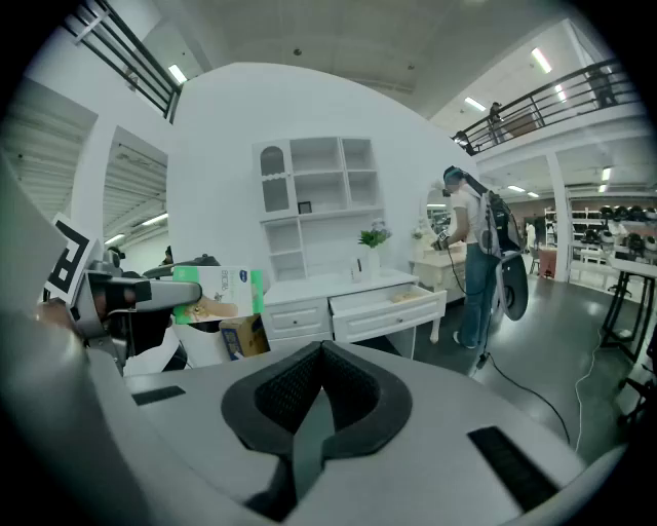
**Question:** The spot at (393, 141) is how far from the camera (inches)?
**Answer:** 52.4

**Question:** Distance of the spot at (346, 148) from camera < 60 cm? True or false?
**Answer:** false

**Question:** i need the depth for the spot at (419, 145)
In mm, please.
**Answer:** 1366

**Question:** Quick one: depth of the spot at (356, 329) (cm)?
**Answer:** 64.0

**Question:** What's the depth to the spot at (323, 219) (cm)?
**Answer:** 138.5

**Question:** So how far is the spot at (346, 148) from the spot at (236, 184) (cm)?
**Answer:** 104.8

